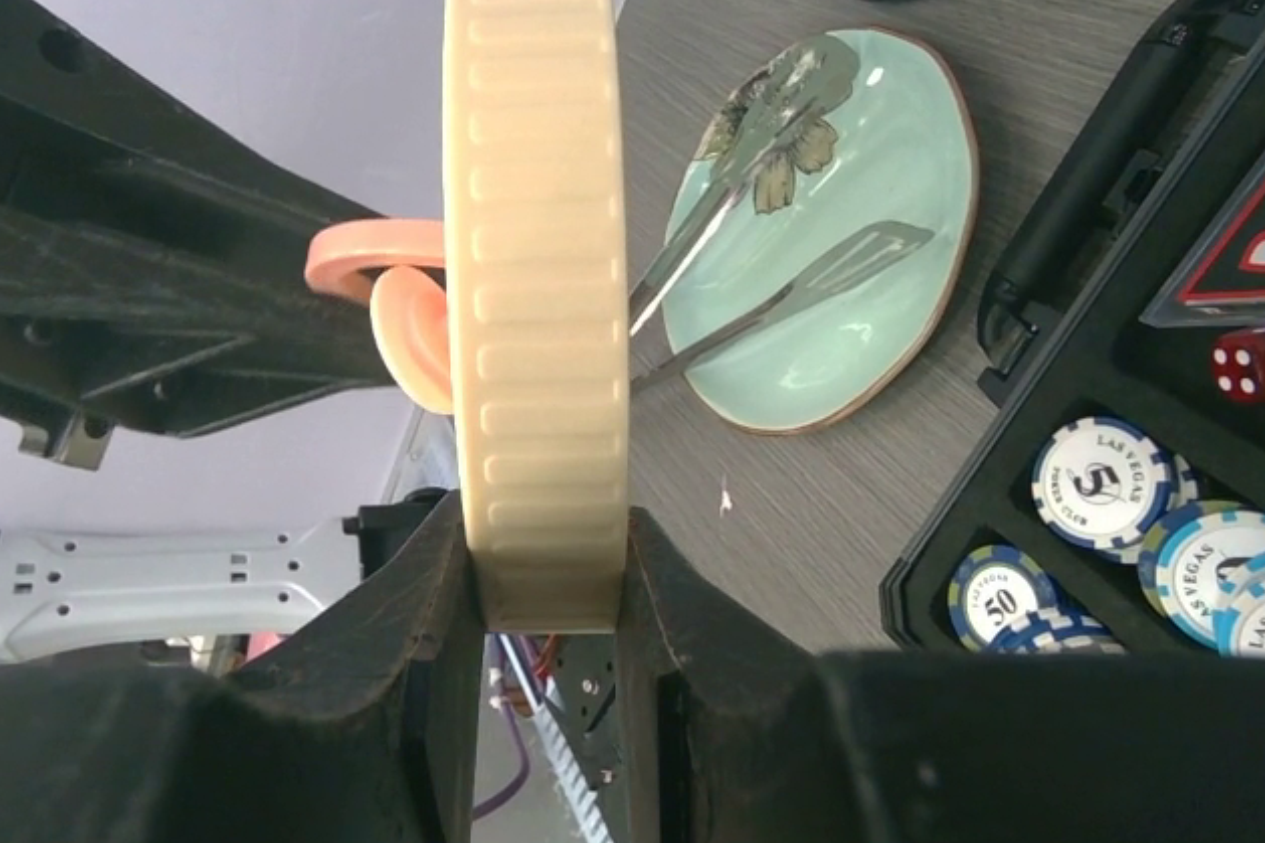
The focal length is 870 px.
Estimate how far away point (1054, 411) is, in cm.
27.3
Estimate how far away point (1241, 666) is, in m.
0.034
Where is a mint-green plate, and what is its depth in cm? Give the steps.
Location: (877, 163)
Edge pixels: (752, 429), (883, 34)
Size in pixels = √((883 − 752)² + (429 − 34)²) = 416 px
Actual size ≈ 18.9 cm
Depth = focal length × actual size / size in pixels = 870 × 18.9 / 416 = 39.5 cm
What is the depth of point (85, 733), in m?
0.032
